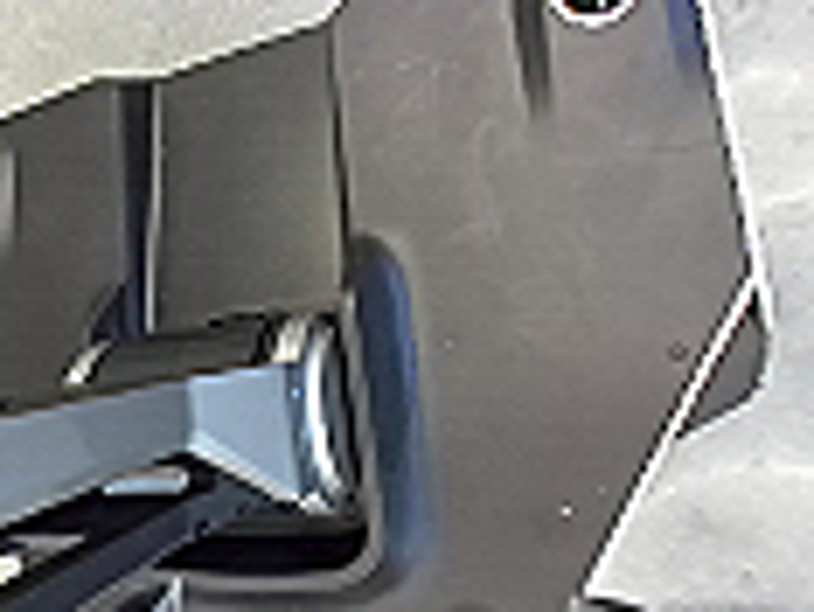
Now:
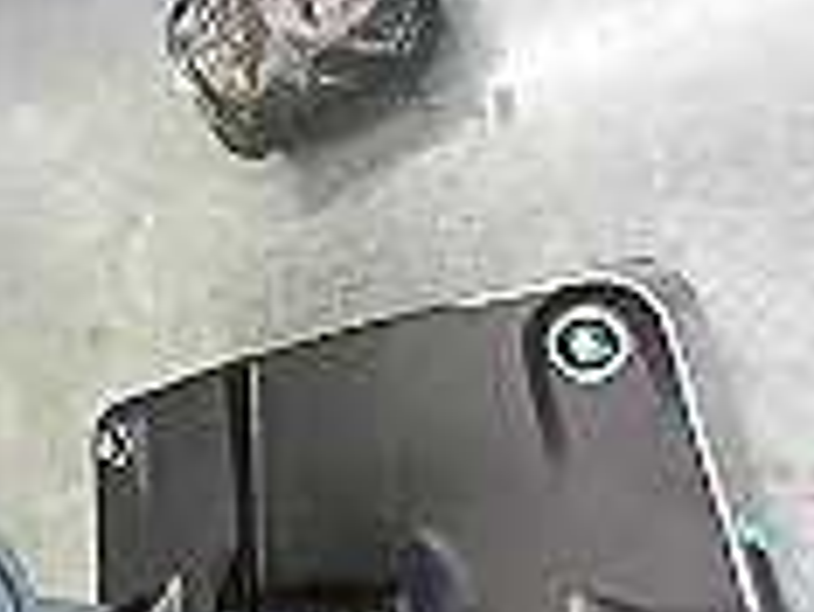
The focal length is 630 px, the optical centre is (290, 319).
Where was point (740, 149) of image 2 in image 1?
out of view
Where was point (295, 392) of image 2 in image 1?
[207, 115]
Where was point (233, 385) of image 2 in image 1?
[128, 97]
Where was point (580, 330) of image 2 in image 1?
out of view
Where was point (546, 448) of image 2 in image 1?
[530, 108]
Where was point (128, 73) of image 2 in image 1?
out of view
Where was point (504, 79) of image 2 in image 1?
out of view
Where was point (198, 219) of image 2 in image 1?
out of view
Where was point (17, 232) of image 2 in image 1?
out of view
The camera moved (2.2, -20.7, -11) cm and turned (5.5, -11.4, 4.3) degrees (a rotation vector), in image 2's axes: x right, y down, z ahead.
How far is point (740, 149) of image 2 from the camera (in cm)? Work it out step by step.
Same point in image 1: out of view, so can't triangulate
Depth ≈ 65.6 cm
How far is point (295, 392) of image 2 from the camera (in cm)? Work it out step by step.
Same point in image 1: (207, 115)
Lens distortion: small
Corrected for the turn = (207, 115) rotated by (-5.5, 11.4, -4.3) degrees = (321, 183)
Parallax in y = 183 - 392 = -209 px
Pixels from centre = 183 - 319 = -136 px
Depth = (focal length × move down - pixels from centre × move ahead) / parallax = (630 × (-20.7) - (-136) × (-11)) / (-209) = (-13041 - 1496) / (-209) = -14537 / (-209) = 69.6 cm
